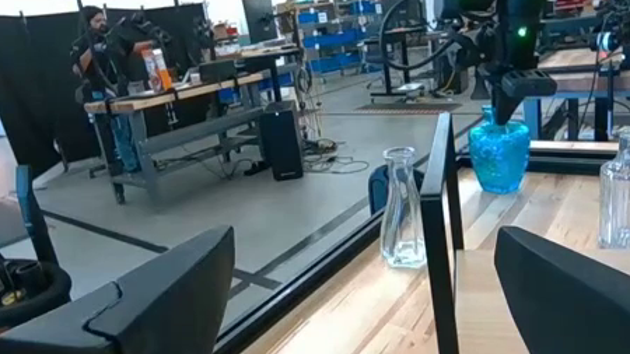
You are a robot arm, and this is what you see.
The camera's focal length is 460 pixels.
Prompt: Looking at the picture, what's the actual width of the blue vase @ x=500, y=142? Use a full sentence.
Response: The real-world width of the blue vase @ x=500, y=142 is close to 3.2 inches.

